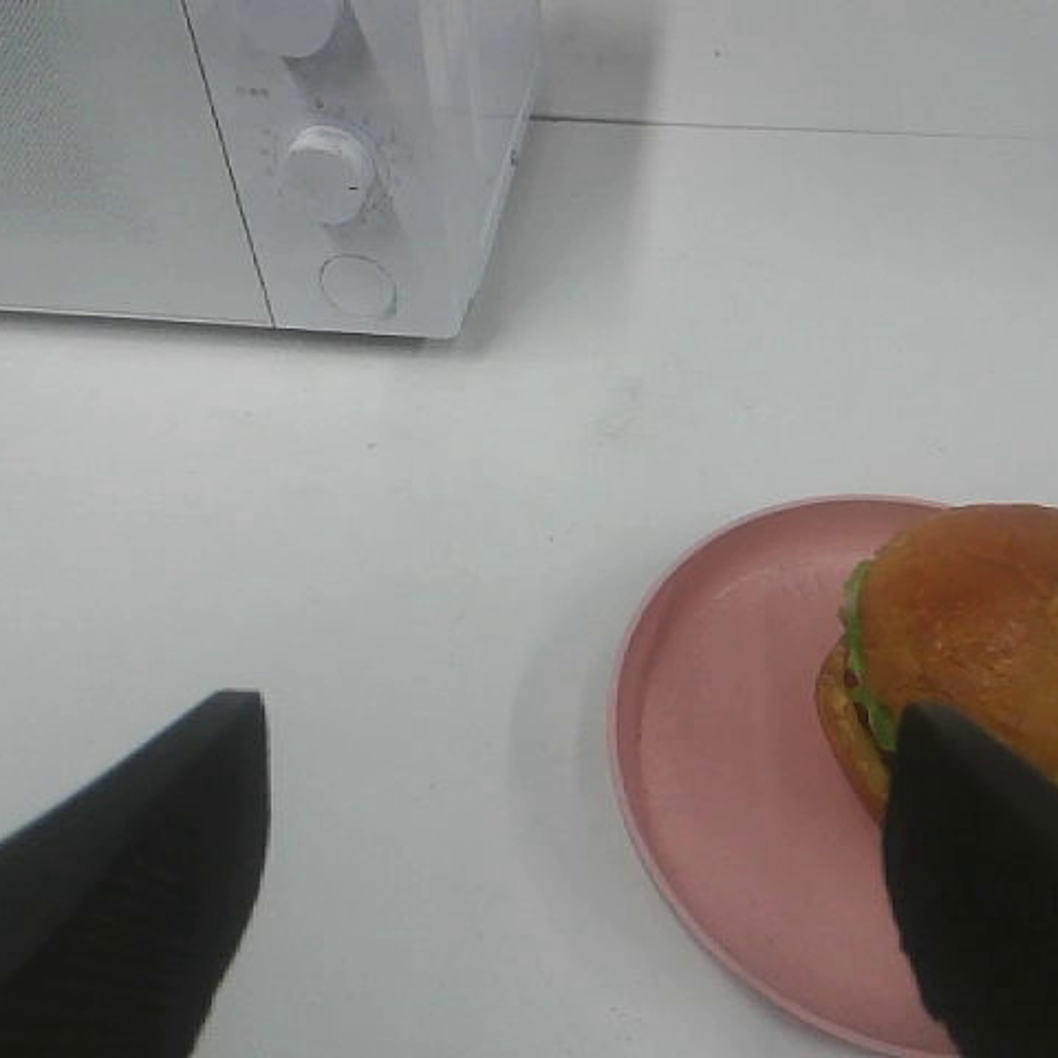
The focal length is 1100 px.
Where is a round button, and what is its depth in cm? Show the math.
Position in the image: (355, 285)
Opposite edges: (322, 286), (395, 286)
Size in the image = 395 − 322 = 73 px
Physical size ≈ 3.4 cm
Depth = focal length × physical size ÷ size in the image = 1100 × 3.4 ÷ 73 = 51.2 cm
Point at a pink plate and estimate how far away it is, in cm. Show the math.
Position in the image: (752, 832)
Opposite edges: (768, 512), (786, 1007)
Size in the image = √((786 − 768)² + (1007 − 512)²) = 495 px
Physical size ≈ 18.1 cm
Depth = focal length × physical size ÷ size in the image = 1100 × 18.1 ÷ 495 = 40.2 cm
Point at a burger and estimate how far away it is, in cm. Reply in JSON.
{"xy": [1021, 616], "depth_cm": 31.2}
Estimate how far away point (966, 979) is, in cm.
10.4
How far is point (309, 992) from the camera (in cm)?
33.7
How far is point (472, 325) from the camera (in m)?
0.560
